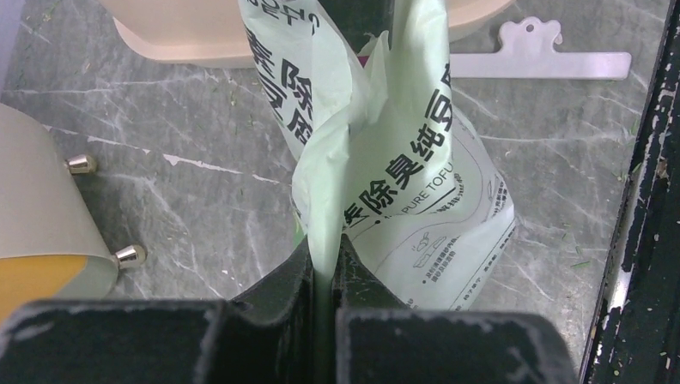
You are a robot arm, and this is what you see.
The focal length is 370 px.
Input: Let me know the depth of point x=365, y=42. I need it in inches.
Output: 4.9 in
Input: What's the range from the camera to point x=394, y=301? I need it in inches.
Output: 3.2 in
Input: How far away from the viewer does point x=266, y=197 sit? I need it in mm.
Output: 368 mm
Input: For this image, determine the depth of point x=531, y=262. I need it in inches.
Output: 11.6 in
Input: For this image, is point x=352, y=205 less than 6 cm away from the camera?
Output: no
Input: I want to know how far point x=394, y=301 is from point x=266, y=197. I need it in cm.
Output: 29.8 cm
